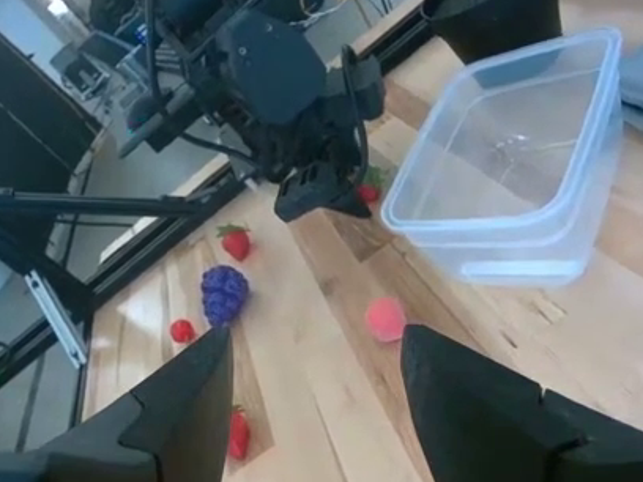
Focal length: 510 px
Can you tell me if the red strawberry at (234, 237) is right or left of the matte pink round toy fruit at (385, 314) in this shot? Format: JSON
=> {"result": "left"}
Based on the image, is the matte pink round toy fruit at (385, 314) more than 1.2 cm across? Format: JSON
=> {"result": true}
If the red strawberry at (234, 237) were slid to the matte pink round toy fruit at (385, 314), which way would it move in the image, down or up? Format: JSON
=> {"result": "down"}
